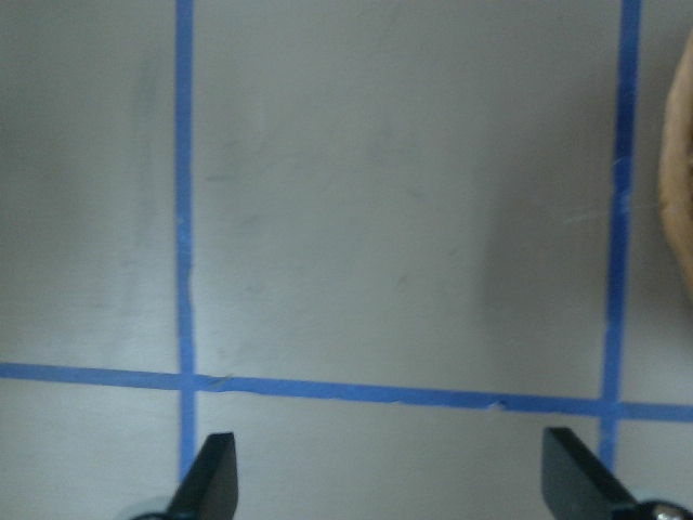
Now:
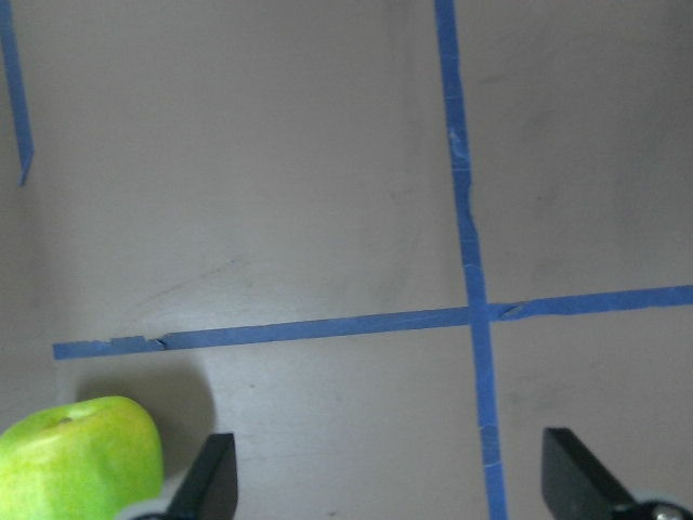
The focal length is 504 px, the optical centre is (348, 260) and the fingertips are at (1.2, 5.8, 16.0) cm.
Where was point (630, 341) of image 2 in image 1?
[313, 426]
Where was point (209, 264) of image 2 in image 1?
out of view
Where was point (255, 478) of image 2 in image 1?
out of view
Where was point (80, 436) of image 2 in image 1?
out of view
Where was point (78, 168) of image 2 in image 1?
out of view
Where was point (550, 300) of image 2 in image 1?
[249, 379]
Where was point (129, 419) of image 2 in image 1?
out of view
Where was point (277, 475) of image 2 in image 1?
out of view
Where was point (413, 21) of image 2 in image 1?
[156, 114]
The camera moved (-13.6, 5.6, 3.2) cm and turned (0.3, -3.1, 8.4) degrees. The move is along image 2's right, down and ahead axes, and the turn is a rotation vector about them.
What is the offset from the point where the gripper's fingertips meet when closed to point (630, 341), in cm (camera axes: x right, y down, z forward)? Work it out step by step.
Same point in image 1: (313, 426)
Lens distortion: small
Without the rotation = (313, 426) rotated by (-0.3, 3.1, -8.4) degrees = (365, 430)
Parallax in x = 365 − 630 = -265 px
Pixels from centre = 365 − 348 = 17 px
Depth = (focal length × move right − pixels from centre × move ahead) ÷ parallax = (504 × (-13.6) − 17 × 3.2) ÷ (-265) = (-6854.4 − 54.4) ÷ (-265) = -6908.8 ÷ (-265) = 26.1 cm
Right of the camera = (x − centre x) × depth ÷ focal length = (630 − 348) × 26.1 ÷ 504 = 14.6 cm
Down from the camera = (y − centre y) × depth ÷ focal length = (341 − 260) × 26.1 ÷ 504 = 4.2 cm
From the fingertips = (right, down, depth) − fingertips = (14.6, 4.2, 26.1) − (1.2, 5.8, 16.0) = (13.4, -1.6, 10.1) cm
Between the fingers? no
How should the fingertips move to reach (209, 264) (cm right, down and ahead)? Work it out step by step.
Same point in image 1: out of view, so can't triangulate
Depth by eye ≈ 28.3 cm
Right of the camera = (x − centre x) × depth ÷ focal length = (209 − 348) × 28.3 ÷ 504 = -7.8 cm
Down from the camera = (y − centre y) × depth ÷ focal length = (264 − 260) × 28.3 ÷ 504 = 0.2 cm
From the fingertips = (right, down, depth) − fingertips = (-7.8, 0.2, 28.3) − (1.2, 5.8, 16.0) = (-9.0, -5.6, 12.3) cm
Between the fingers? no
